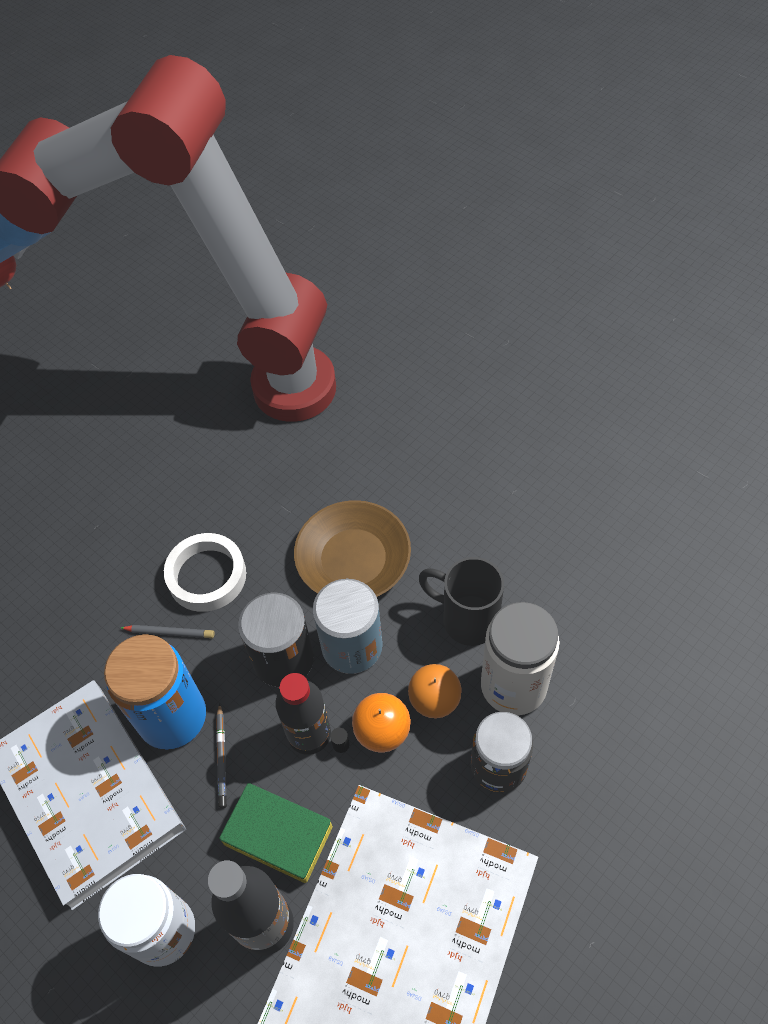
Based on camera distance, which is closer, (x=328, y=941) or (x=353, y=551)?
(x=328, y=941)

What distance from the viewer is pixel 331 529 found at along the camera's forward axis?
1.261m

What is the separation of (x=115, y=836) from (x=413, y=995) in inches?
13.90

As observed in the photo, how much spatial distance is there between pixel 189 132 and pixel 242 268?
18.8cm

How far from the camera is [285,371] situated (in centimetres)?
128.1

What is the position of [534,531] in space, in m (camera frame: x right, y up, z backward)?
(0.195, -0.025, -1.256)

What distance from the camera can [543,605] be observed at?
47.22 inches

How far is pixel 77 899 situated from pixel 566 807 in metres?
0.533

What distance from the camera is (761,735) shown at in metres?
1.102

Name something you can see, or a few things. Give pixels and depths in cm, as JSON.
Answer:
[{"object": "mug", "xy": [470, 591], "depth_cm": 119.5}]

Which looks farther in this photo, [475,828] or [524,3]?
[524,3]

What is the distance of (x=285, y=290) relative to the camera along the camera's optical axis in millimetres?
1217

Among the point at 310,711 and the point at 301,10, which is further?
the point at 301,10

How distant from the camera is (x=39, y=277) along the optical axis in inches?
60.59

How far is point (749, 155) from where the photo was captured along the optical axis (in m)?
1.620

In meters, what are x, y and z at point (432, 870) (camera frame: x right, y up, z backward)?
(0.052, -0.384, -1.040)

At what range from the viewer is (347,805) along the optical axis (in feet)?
3.544

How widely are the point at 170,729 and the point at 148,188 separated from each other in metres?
0.984
